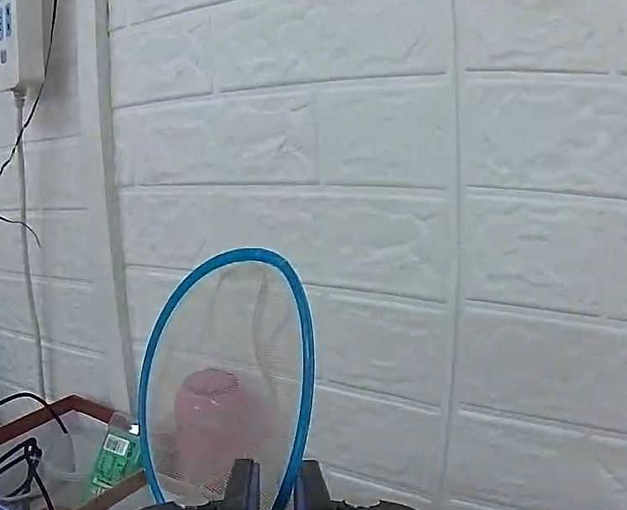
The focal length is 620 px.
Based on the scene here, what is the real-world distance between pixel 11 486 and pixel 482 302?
48.3cm

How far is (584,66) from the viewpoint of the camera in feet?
1.14

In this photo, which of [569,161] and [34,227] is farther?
[34,227]

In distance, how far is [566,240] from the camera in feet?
1.22

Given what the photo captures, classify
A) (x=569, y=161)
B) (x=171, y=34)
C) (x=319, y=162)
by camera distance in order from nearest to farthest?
1. (x=569, y=161)
2. (x=319, y=162)
3. (x=171, y=34)

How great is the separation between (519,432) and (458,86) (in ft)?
0.78

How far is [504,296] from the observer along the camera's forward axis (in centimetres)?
40.1

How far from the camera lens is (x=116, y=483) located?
454mm

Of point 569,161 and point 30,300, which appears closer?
point 569,161

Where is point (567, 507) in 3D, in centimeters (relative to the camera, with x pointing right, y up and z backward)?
(18.4, -17.4, -39.5)

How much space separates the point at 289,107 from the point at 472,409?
257 millimetres

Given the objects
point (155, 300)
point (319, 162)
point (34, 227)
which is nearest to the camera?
point (319, 162)

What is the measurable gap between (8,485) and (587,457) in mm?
530

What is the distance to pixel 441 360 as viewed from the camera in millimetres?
432

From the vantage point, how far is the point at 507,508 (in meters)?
0.42

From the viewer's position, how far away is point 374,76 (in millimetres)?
423

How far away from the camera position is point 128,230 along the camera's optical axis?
1.888ft

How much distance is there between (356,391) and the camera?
1.555ft

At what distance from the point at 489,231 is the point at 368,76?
0.438ft

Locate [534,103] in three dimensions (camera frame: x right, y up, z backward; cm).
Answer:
(13.8, 9.6, -36.9)

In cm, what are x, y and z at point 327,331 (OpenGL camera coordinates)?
(1.1, -5.8, -47.8)

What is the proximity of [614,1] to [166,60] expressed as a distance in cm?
35.9
